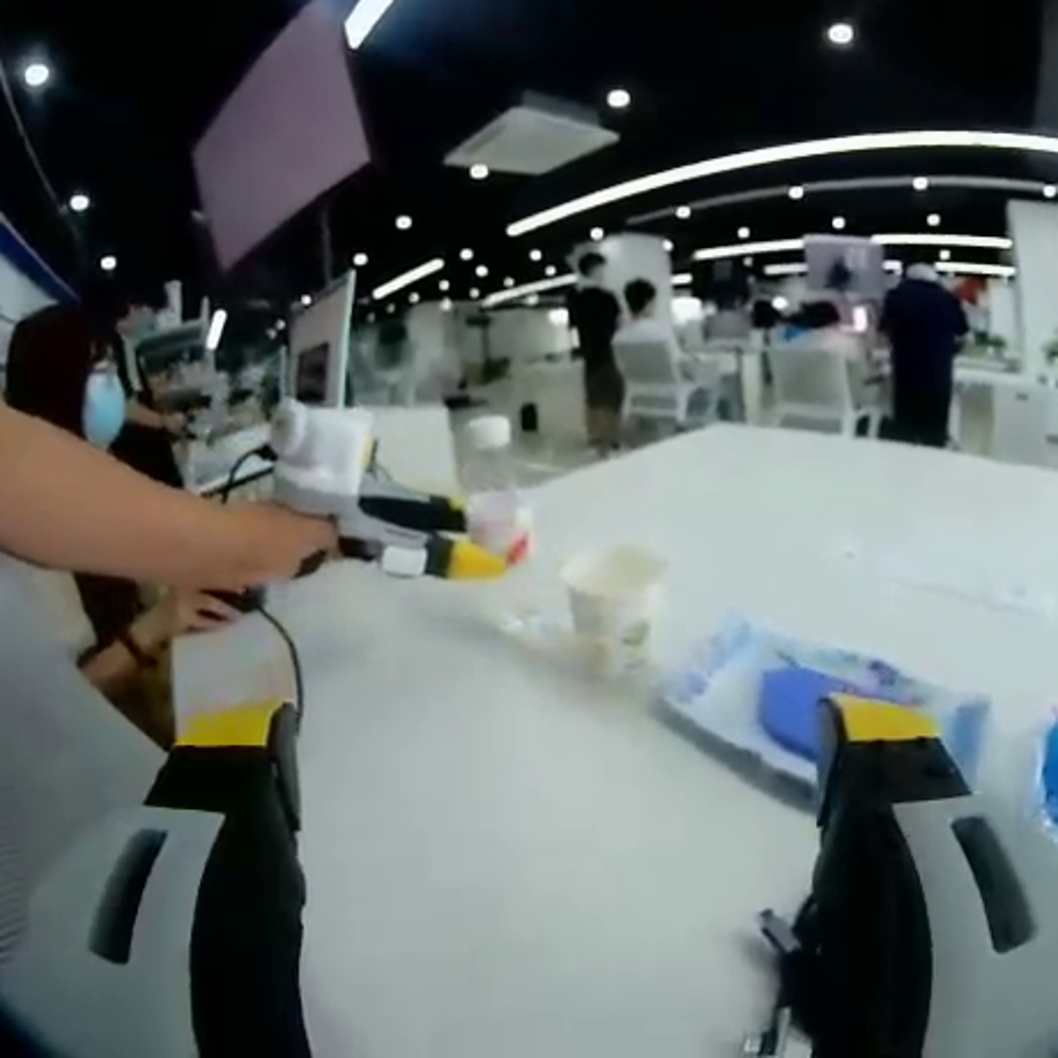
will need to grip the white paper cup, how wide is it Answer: 57 millimetres.
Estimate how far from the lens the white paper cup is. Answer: 295 millimetres.
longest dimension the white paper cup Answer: 88 millimetres.
